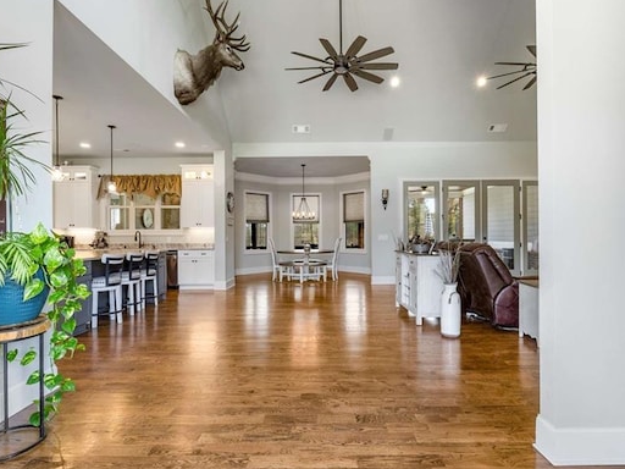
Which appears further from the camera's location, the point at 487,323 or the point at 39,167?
the point at 487,323

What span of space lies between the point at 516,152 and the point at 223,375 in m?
7.64

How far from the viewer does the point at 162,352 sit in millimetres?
3548

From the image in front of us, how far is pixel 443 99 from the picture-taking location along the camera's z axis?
7.09m

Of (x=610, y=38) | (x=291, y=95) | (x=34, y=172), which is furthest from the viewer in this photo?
(x=291, y=95)

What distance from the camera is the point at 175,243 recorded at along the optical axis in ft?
26.7

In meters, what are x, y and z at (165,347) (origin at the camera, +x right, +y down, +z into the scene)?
(-1.46, 1.12, 3.70)

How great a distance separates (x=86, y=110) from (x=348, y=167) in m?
5.85

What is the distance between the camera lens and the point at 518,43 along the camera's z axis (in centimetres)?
605

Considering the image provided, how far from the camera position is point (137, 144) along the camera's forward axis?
7.04m

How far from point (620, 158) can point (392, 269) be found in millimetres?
6376

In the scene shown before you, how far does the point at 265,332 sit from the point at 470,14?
5691 mm

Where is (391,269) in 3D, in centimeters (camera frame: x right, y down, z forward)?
(172, 76, 802)

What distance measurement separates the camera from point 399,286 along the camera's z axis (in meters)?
5.43

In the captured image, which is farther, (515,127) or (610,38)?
(515,127)

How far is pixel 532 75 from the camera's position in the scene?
5776 millimetres

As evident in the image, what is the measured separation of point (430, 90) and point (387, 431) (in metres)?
6.45

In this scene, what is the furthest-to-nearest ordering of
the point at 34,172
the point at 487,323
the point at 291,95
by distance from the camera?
the point at 291,95
the point at 487,323
the point at 34,172

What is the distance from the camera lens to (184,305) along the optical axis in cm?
580

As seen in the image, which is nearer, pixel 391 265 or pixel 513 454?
pixel 513 454

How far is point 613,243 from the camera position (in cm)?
176

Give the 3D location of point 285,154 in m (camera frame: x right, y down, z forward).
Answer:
(-0.59, -1.73, 7.98)

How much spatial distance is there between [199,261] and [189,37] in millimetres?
4067
